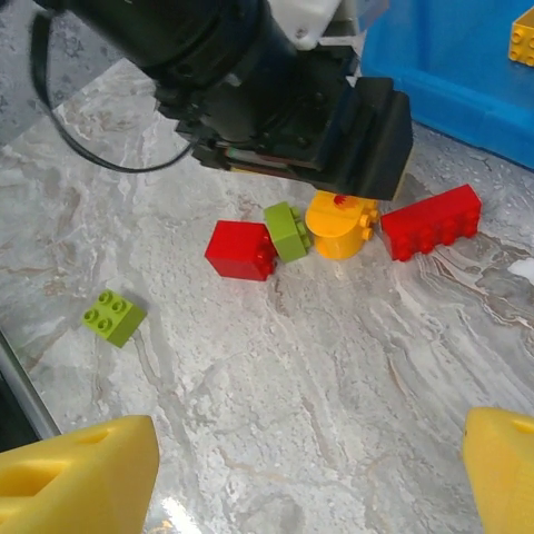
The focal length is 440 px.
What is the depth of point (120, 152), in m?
0.442
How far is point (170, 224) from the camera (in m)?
0.376
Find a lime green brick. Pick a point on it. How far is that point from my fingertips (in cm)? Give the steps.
Where the fingertips would meet: pixel (309, 431), depth ~ 9.3 cm
Lime green brick: pixel (114, 317), depth ~ 31.6 cm
Ahead = object depth - fingertip depth = 31.6 - 9.3 = 22.3 cm
Right of the fingertips ~ -14.0 cm
Down from the fingertips ~ 0.1 cm
Distance = sqrt(ahead**2 + right**2 + down**2) = sqrt(22.3**2 + (-14.0)**2 + 0.1**2) = 26.3 cm
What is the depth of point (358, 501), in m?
0.239
